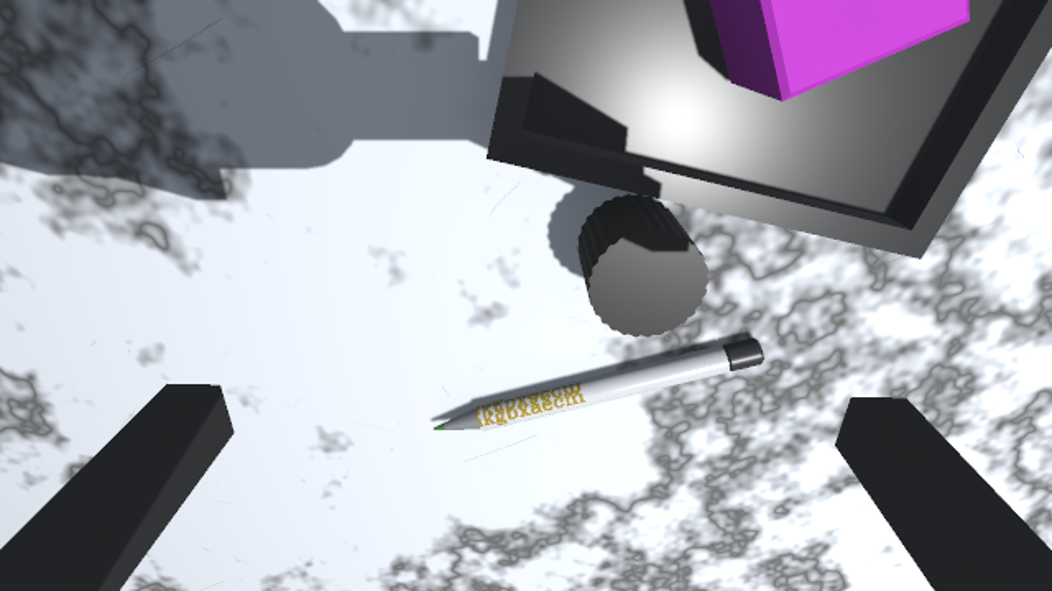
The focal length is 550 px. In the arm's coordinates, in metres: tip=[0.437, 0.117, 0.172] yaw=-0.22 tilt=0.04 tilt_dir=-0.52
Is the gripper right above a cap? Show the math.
Cap: pixel (640, 266)
Spot straight below the gripper: (525, 224)
Gap right in the picture ≈ 0.030 m
Gap up in the picture ≈ -0.001 m
Picture right, in the arm's axes = (cos(yaw), sin(yaw)) = (cos(-0.22), sin(-0.22)) = (0.976, -0.218)
Picture up, in the arm's axes = (-sin(yaw), cos(yaw)) = (0.218, 0.976)
Move = gap right · picture right + gap up · picture up = 0.030 · (0.976, -0.218) + (-0.001) · (0.218, 0.976) = (0.029, -0.008) m
Target = tip + move = (0.437, 0.117) + (0.029, -0.008) = (0.466, 0.109) m
Distance to move = √(0.029² + (-0.008)²) = 0.030 m
Lined up (within 0.02 m)? 0.030 ≥ 0.02, so no
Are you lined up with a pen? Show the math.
Pen: pixel (610, 386)
Spot straight below the gripper: (525, 224)
Gap right in the picture ≈ 0.030 m
Gap up in the picture ≈ -0.056 m
Picture right, in the arm's axes = (cos(yaw), sin(yaw)) = (cos(-0.22), sin(-0.22)) = (0.976, -0.218)
Picture up, in the arm's axes = (-sin(yaw), cos(yaw)) = (0.218, 0.976)
Move = gap right · picture right + gap up · picture up = 0.030 · (0.976, -0.218) + (-0.056) · (0.218, 0.976) = (0.017, -0.061) m
Target = tip + move = (0.437, 0.117) + (0.017, -0.061) = (0.454, 0.056) m
Distance to move = √(0.017² + (-0.061)²) = 0.063 m
Lined up (within 0.02 m)? 0.063 ≥ 0.02, so no
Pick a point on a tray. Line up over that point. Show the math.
Tray: pixel (750, 150)
Spot straight below the gripper: (525, 224)
Gap right in the picture ≈ 0.065 m
Gap up in the picture ≈ 0.025 m
Picture right, in the arm's axes = (cos(yaw), sin(yaw)) = (cos(-0.22), sin(-0.22)) = (0.976, -0.218)
Picture up, in the arm's axes = (-sin(yaw), cos(yaw)) = (0.218, 0.976)
Move = gap right · picture right + gap up · picture up = 0.065 · (0.976, -0.218) + 0.025 · (0.218, 0.976) = (0.069, 0.010) m
Target = tip + move = (0.437, 0.117) + (0.069, 0.010) = (0.506, 0.127) m
Distance to move = √(0.069² + 0.010²) = 0.070 m
Lined up already (within 0.02 m)? 0.070 ≥ 0.02, so no
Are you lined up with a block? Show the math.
Block: pixel (821, 38)
Spot straight below the gripper: (525, 224)
Gap right in the picture ≈ 0.059 m
Gap up in the picture ≈ 0.055 m
Picture right, in the arm's axes = (cos(yaw), sin(yaw)) = (cos(-0.22), sin(-0.22)) = (0.976, -0.218)
Picture up, in the arm's axes = (-sin(yaw), cos(yaw)) = (0.218, 0.976)
Move = gap right · picture right + gap up · picture up = 0.059 · (0.976, -0.218) + 0.055 · (0.218, 0.976) = (0.070, 0.041) m
Target = tip + move = (0.437, 0.117) + (0.070, 0.041) = (0.507, 0.158) m
Distance to move = √(0.070² + 0.041²) = 0.081 m
Lined up (within 0.02 m)? 0.081 ≥ 0.02, so no
